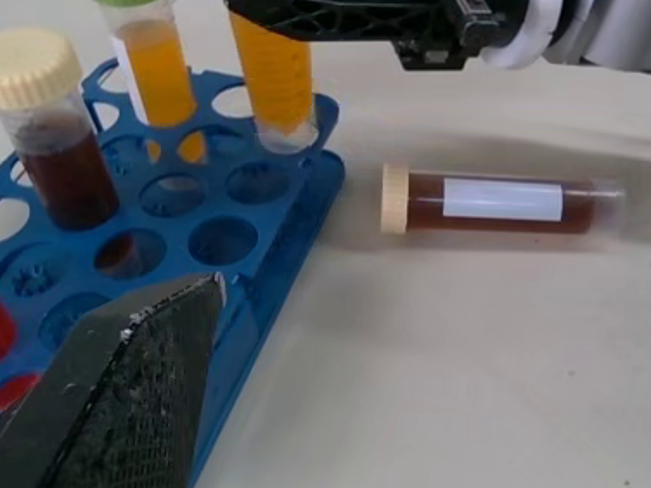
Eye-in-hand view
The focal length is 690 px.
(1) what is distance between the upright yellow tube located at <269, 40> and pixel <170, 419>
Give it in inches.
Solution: 8.2
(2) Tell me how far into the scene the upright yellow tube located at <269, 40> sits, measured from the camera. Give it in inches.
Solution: 10.5
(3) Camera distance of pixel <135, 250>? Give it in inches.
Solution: 11.2
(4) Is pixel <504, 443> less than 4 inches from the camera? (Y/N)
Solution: N
